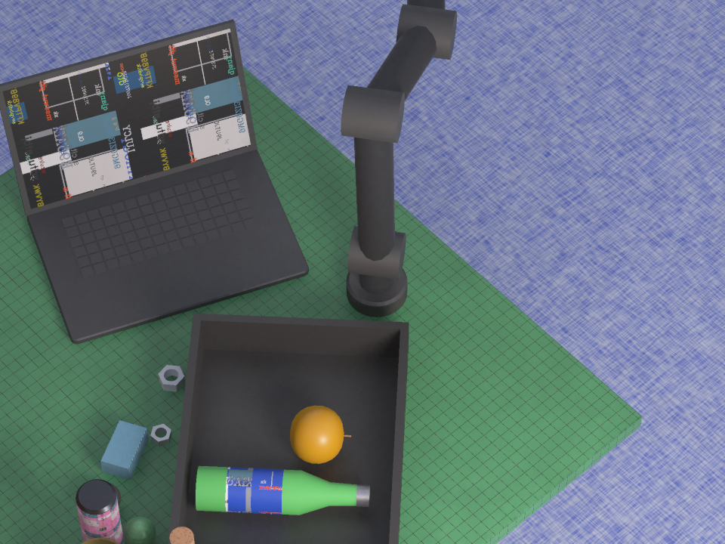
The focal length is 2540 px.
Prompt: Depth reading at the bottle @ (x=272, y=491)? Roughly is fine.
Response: 3.4 m

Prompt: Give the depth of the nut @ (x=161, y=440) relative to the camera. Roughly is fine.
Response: 3.5 m

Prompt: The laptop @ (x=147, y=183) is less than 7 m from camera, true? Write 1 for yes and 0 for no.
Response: 1

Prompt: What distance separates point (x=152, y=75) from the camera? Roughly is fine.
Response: 3.7 m

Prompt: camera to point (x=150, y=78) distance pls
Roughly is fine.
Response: 3.7 m

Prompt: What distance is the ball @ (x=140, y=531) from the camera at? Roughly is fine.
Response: 3.4 m

